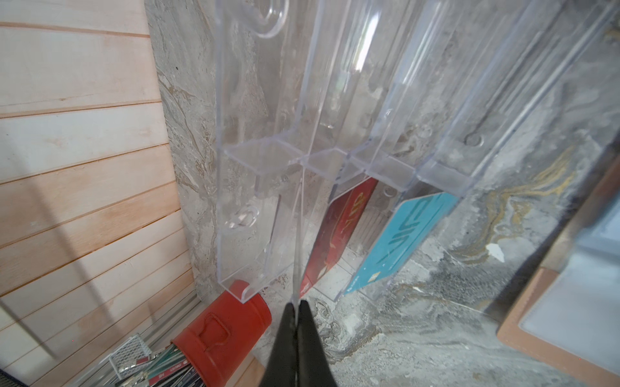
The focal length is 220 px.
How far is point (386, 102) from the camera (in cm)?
13.9
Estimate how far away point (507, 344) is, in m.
0.143
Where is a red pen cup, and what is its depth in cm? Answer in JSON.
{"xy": [228, 331], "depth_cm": 30.5}
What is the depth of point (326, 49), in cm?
14.8
